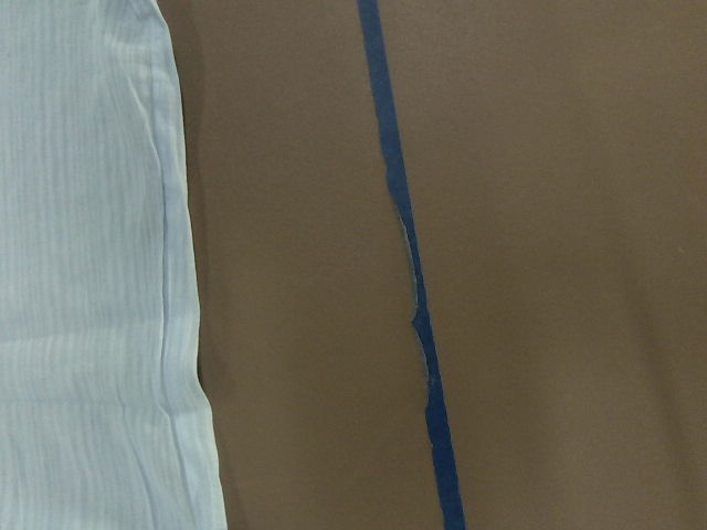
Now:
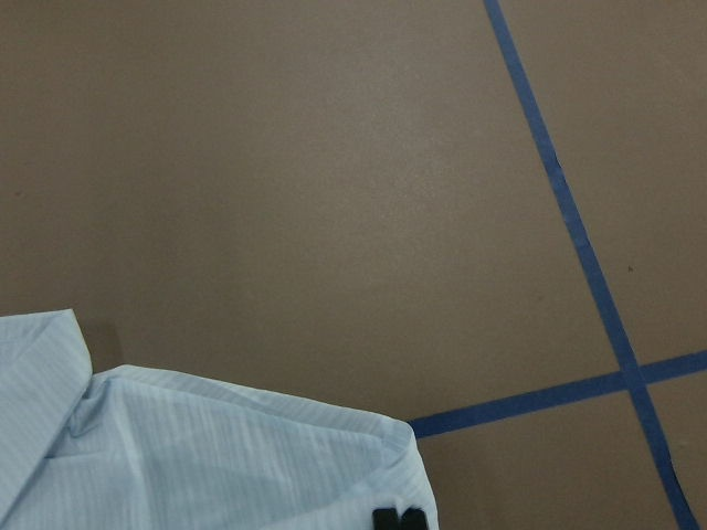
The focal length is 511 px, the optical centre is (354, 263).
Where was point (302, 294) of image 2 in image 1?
out of view
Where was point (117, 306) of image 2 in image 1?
out of view
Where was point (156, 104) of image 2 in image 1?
out of view
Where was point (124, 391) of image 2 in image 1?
out of view
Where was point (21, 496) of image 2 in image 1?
out of view
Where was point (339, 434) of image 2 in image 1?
out of view
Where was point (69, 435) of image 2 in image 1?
out of view
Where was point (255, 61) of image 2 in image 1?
out of view
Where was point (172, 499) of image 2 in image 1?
out of view
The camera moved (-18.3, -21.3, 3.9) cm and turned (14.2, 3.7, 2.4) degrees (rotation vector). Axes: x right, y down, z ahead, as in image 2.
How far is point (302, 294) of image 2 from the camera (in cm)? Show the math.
Match in image 1: out of view, so can't triangulate
Depth ≈ 29.1 cm
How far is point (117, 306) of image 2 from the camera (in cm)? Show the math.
Match in image 1: out of view, so can't triangulate
Depth ≈ 29.1 cm
